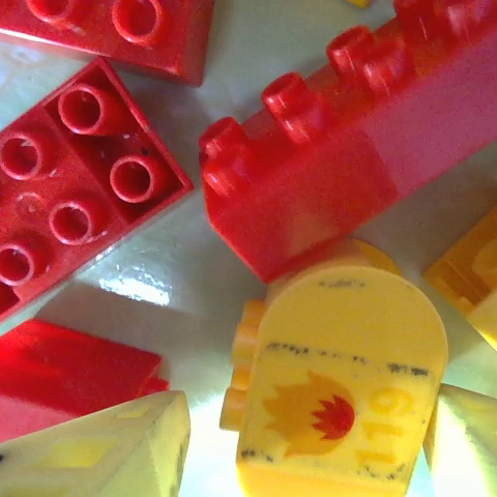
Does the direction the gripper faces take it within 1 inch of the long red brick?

No

